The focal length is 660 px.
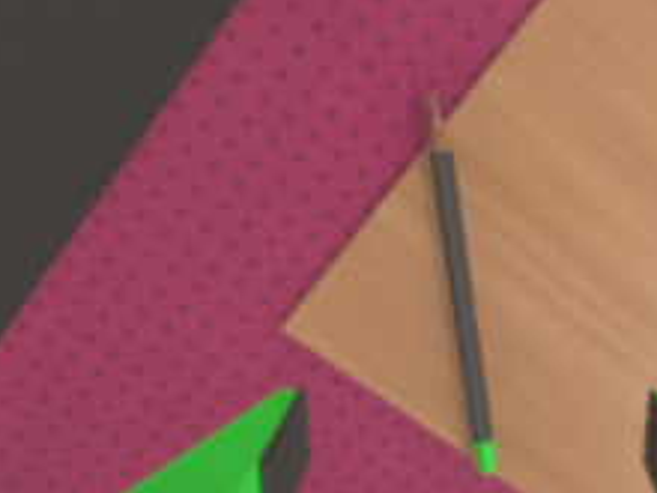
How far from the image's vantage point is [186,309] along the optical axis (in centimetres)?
27.1

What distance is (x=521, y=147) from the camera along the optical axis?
22.7 centimetres

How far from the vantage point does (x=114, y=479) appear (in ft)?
0.977

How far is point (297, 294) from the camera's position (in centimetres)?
26.1

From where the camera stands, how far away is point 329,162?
0.245 metres

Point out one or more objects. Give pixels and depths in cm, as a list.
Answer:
- pencil [461,291]: 23.8 cm

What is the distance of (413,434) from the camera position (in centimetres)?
27.0

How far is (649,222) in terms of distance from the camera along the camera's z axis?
0.739 feet
